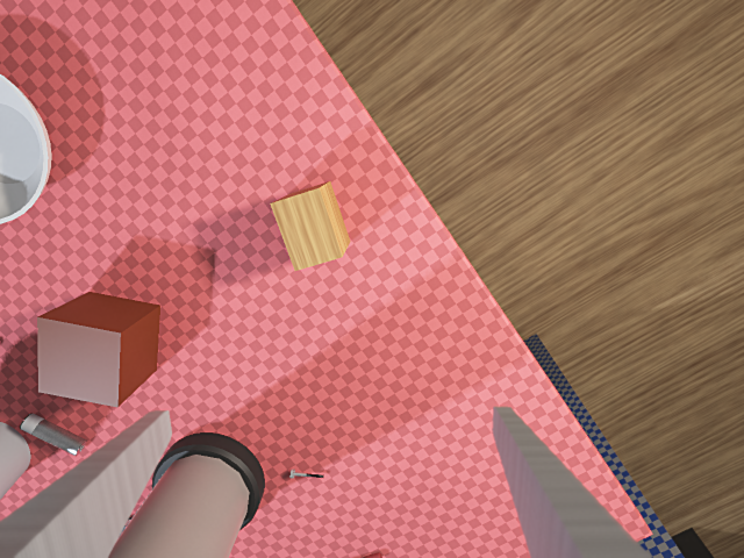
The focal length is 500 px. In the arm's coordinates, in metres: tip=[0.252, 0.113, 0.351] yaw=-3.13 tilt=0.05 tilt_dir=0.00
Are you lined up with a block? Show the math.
Block: at (312, 226)
Going straight down, the gripper lands at: (383, 215)
Gap right in the image ≈ -0.043 m
Gap up in the image ≈ 0.000 m
Image right, in the arm's axes = (cos(yaw), sin(yaw)) = (cos(-3.13), sin(-3.13)) = (-1.000, -0.012)
Image up, in the arm's axes = (-sin(yaw), cos(yaw)) = (0.012, -1.000)
Move = gap right × image right + gap up × image up = -0.043 × (-1.000, -0.012) + 0.000 × (0.012, -1.000) = (0.043, 0.001) m
Goal = tip + move = (0.252, 0.113) + (0.043, 0.001) = (0.295, 0.114) m
Distance to move = √(0.043² + 0.001²) = 0.043 m
Lined up (within 0.02 m)? 0.043 ≥ 0.02, so no
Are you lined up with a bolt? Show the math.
Bolt: at (305, 474)
Going straight down, the gripper lands at: (383, 215)
Gap right in the image ≈ -0.066 m
Gap up in the image ≈ -0.215 m
Image right, in the arm's axes = (cos(yaw), sin(yaw)) = (cos(-3.13), sin(-3.13)) = (-1.000, -0.012)
Image up, in the arm's axes = (-sin(yaw), cos(yaw)) = (0.012, -1.000)
Move = gap right × image right + gap up × image up = -0.066 × (-1.000, -0.012) + (-0.215) × (0.012, -1.000) = (0.063, 0.216) m
Goal = tip + move = (0.252, 0.113) + (0.063, 0.216) = (0.315, 0.329) m
Distance to move = √(0.063² + 0.216²) = 0.225 m
Lined up (within 0.02 m)? 0.225 ≥ 0.02, so no
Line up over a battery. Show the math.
Battery: at (52, 434)
Going straight down, the gripper lands at: (383, 215)
Gap right in the image ≈ -0.272 m
Gap up in the image ≈ -0.177 m
Image right, in the arm's axes = (cos(yaw), sin(yaw)) = (cos(-3.13), sin(-3.13)) = (-1.000, -0.012)
Image up, in the arm's axes = (-sin(yaw), cos(yaw)) = (0.012, -1.000)
Move = gap right × image right + gap up × image up = -0.272 × (-1.000, -0.012) + (-0.177) × (0.012, -1.000) = (0.270, 0.180) m
Goal = tip + move = (0.252, 0.113) + (0.270, 0.180) = (0.522, 0.293) m
Distance to move = √(0.270² + 0.180²) = 0.324 m
Lined up already (within 0.02 m)? 0.324 ≥ 0.02, so no
